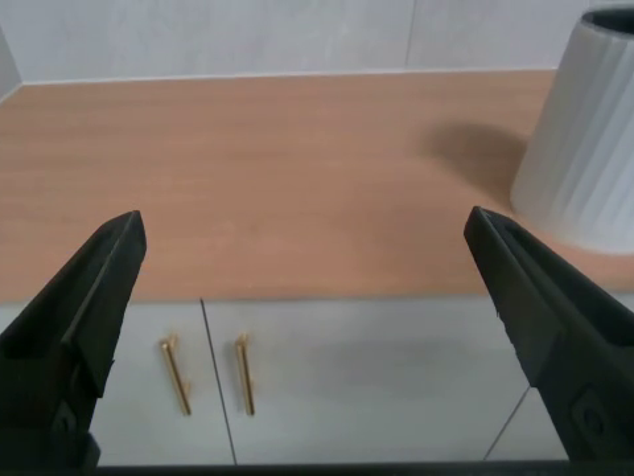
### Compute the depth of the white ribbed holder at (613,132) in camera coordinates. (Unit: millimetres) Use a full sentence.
Measured from the camera, the white ribbed holder at (613,132) is 406 millimetres away.

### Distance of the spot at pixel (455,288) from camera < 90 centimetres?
Yes

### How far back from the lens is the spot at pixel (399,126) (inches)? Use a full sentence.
In this image, the depth of the spot at pixel (399,126) is roughly 27.9 inches.

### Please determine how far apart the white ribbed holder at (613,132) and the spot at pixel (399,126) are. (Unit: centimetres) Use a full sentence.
The Euclidean distance from the white ribbed holder at (613,132) to the spot at pixel (399,126) measures 34.2 centimetres.

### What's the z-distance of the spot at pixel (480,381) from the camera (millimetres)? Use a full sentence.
Measured from the camera, the spot at pixel (480,381) is 582 millimetres away.

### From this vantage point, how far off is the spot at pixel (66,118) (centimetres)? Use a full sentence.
The distance from the camera to the spot at pixel (66,118) is 70.7 centimetres.

